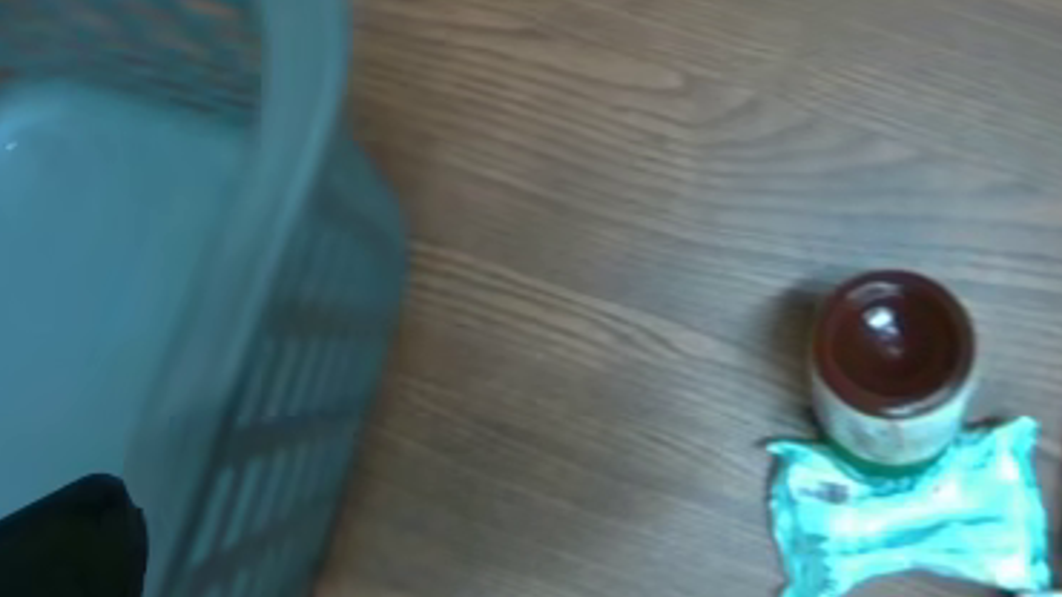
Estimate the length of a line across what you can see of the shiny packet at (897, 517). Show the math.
Real size: about 12.1 cm
Opposite edges: (772, 528), (1044, 505)
Size in the image = sqrt((1044 - 772)^2 + (528 - 505)^2) = 273 px
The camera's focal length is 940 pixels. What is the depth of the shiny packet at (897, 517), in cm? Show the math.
Distance from the camera = focal length * real size / size in the image = 940 * 12.1 / 273 = 41.7 cm
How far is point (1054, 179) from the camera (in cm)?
47.0
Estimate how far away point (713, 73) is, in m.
0.48
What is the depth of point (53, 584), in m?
0.08
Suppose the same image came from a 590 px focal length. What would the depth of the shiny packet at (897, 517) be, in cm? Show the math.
Distance from the camera = focal length * real size / size in the image = 590 * 12.1 / 273 = 26.2 cm
